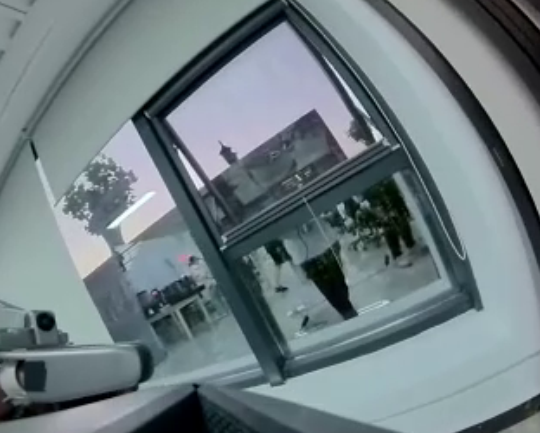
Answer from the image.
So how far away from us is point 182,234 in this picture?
43.9 in.
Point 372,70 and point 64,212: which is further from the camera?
Point 64,212.
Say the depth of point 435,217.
39.0 in.
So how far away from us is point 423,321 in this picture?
37.1 in.
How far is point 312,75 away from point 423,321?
40.9 in.
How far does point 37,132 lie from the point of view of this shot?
51.8 in.
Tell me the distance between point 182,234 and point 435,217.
40.7 in.
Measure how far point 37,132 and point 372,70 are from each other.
76.2 in.
